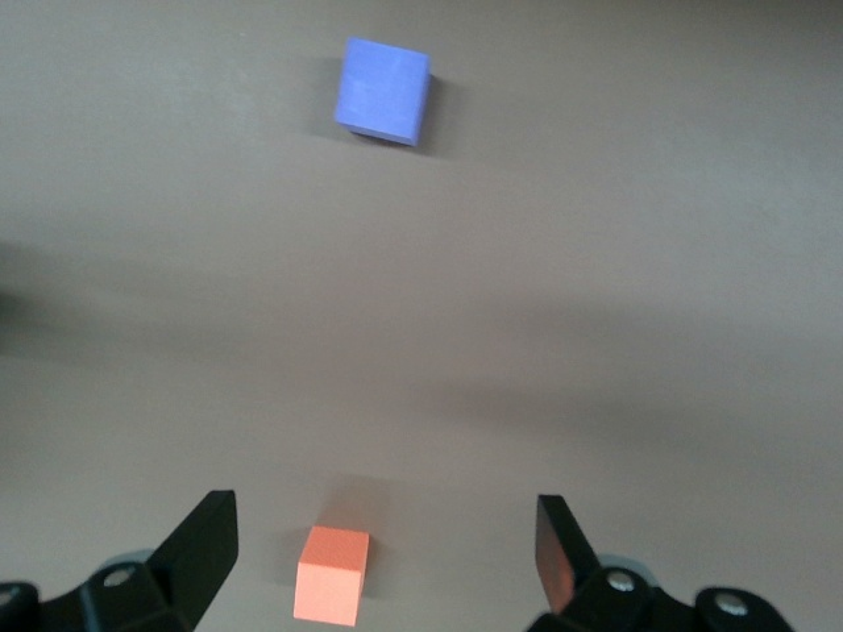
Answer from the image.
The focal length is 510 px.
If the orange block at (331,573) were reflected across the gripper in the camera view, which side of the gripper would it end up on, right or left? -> Right.
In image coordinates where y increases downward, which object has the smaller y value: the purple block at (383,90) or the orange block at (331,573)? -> The purple block.
